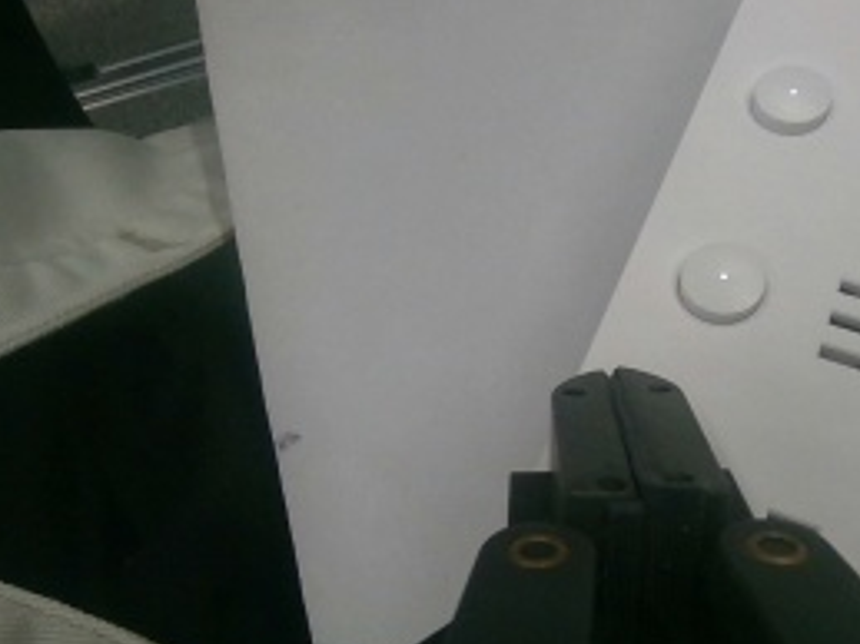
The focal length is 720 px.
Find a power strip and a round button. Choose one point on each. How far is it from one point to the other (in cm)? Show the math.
Power strip: pixel (838, 290), depth ≈ 12.1 cm
Round button: pixel (725, 267), depth ≈ 12.3 cm
Offset across the image ≈ 1.9 cm
Depth offset = 12.3 − 12.1 = 0.2 cm
Straight-line distance = √(offset across the image² + depth offset²) = √(1.9² + 0.2²) = 1.9 cm
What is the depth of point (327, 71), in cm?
19.5
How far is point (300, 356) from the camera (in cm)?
16.1
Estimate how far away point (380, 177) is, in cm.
17.9
